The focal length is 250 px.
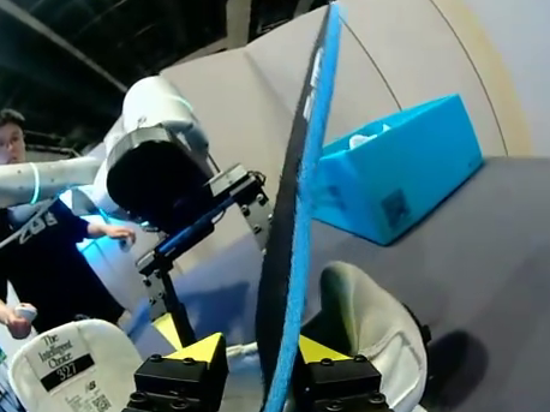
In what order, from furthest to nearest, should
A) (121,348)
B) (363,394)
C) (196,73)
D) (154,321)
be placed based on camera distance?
(196,73) > (154,321) > (121,348) > (363,394)

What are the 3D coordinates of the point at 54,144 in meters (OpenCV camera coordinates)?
(-5.208, -1.748, 4.259)

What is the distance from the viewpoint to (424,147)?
33.0 cm

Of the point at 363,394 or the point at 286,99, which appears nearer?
the point at 363,394

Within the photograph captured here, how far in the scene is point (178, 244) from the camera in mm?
197

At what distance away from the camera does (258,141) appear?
1.752m

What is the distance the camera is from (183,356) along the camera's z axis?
3.19 inches

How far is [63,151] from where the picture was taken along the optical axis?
454.3 cm

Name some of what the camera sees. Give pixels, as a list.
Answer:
- insole [297,187]

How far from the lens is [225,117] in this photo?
1.651m

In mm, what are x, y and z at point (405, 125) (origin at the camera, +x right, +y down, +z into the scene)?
(188, -122, 320)

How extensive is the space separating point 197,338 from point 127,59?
214.69 inches

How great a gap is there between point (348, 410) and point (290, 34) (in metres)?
2.199

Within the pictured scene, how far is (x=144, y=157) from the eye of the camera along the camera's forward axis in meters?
0.150

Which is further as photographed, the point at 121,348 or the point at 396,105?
the point at 396,105

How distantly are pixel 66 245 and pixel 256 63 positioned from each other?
1.828 metres

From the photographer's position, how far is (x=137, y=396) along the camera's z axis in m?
0.053

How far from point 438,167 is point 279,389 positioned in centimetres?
39.6
